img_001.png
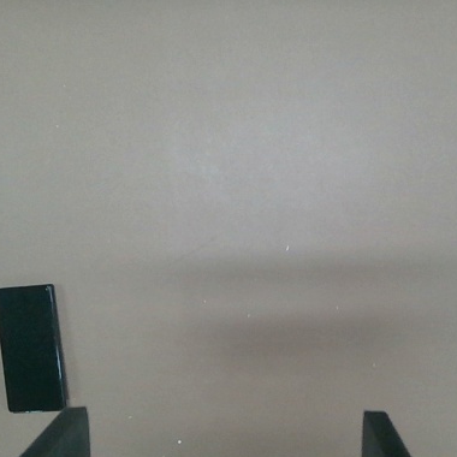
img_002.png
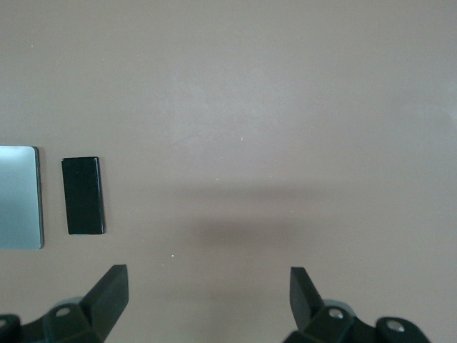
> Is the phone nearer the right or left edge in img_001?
left
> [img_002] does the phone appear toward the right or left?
left
